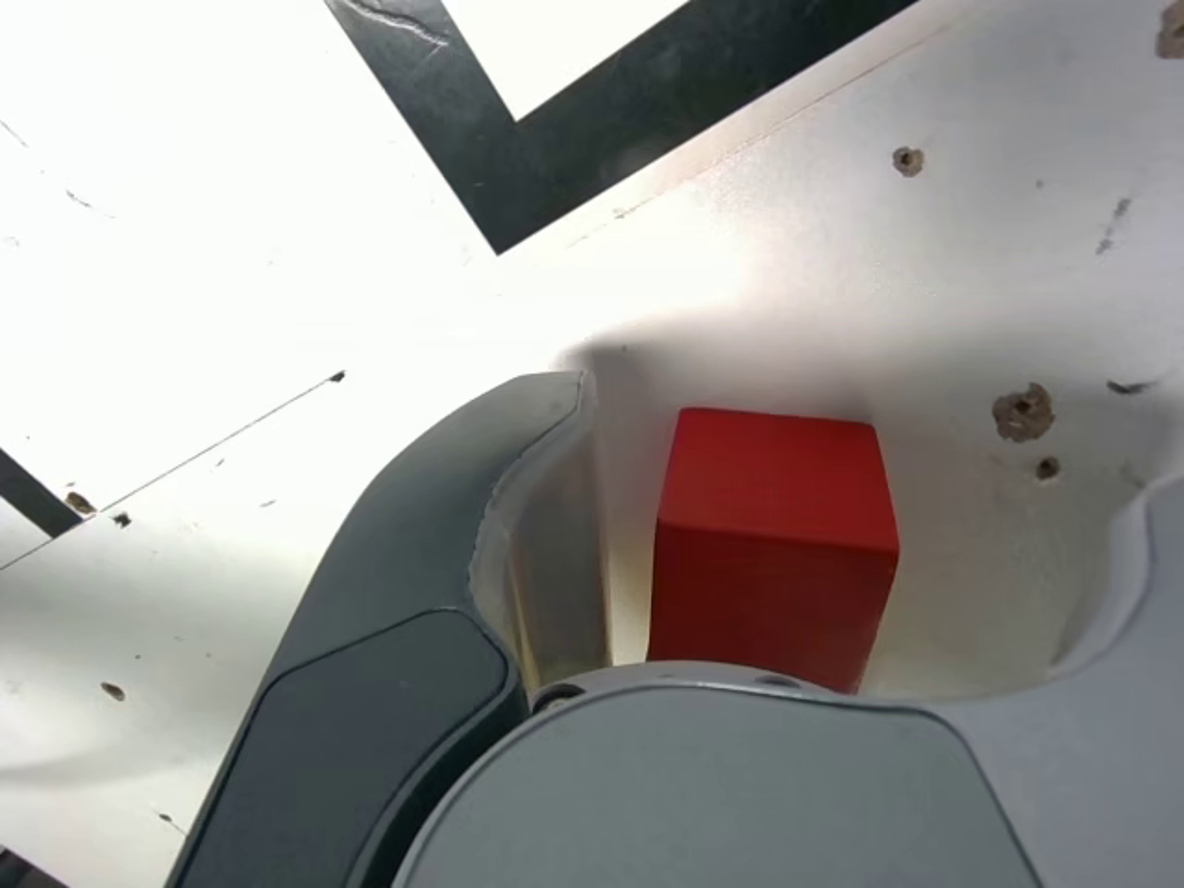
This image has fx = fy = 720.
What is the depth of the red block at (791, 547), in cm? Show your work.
Actual span: about 3.8 cm
Edges: (657, 525), (894, 564)
Span in the image = sqrt((894 - 657)^2 + (564 - 525)^2) = 240 px
Depth = focal length * actual span / span in the image = 720 * 3.8 / 240 = 11.4 cm
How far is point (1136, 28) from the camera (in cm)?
10.3
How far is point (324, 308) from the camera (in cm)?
15.9
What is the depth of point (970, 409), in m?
0.141
